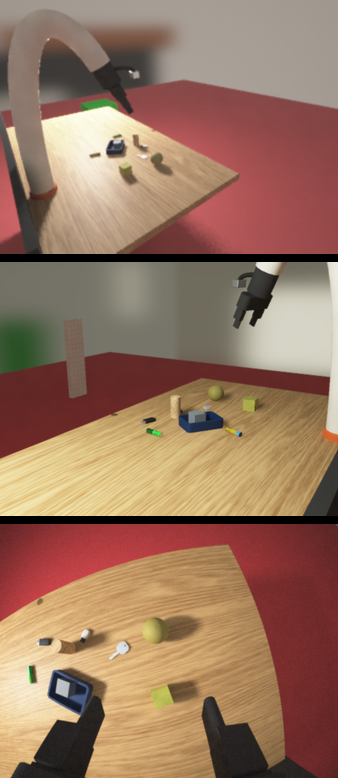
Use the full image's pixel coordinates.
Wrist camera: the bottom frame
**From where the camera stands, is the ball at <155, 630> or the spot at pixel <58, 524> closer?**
Should be the ball at <155, 630>.

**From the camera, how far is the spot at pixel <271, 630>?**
48.8 inches from the camera.

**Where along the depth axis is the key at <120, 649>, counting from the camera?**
Somewhere near 14.9 inches.

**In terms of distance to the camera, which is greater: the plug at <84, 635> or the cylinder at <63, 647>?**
The plug lies farther out.

